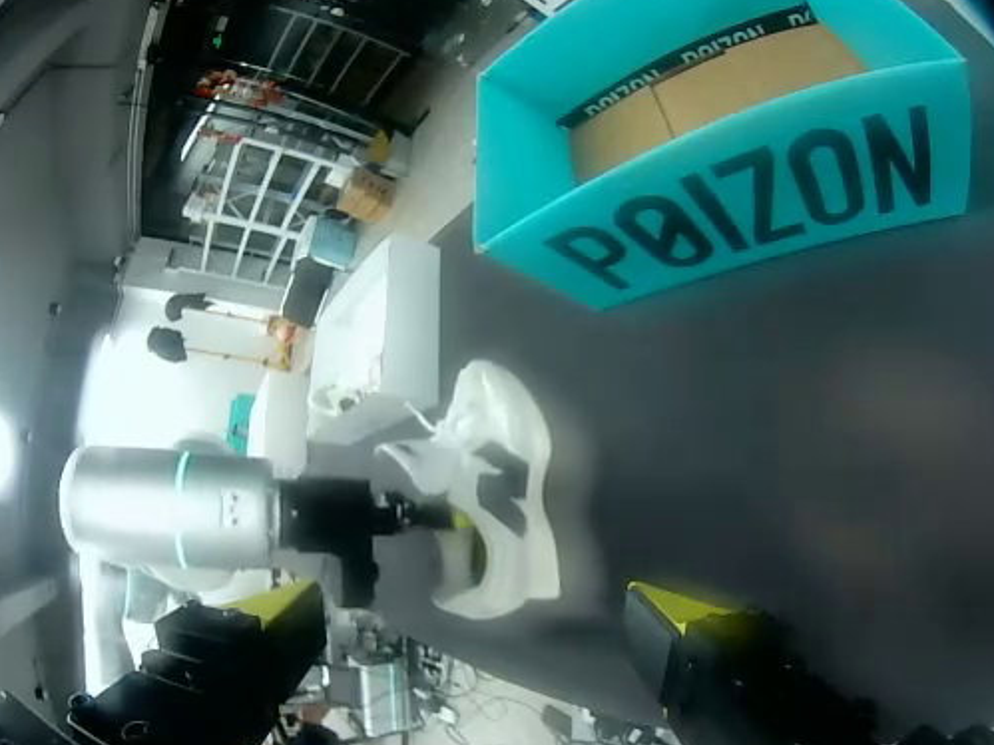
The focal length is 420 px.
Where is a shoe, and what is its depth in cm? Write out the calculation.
Pixel: (481, 461)
Edges: (451, 403), (524, 601)
Span in the image = sqrt((524 - 451)^2 + (601 - 403)^2) = 211 px
Physical span ≈ 22.9 cm
Depth = focal length * physical span / span in the image = 420 * 22.9 / 211 = 45.6 cm
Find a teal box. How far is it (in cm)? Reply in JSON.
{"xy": [604, 238], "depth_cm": 28.1}
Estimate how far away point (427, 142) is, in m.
2.646
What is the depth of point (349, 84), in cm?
344.3
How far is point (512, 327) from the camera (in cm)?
51.5
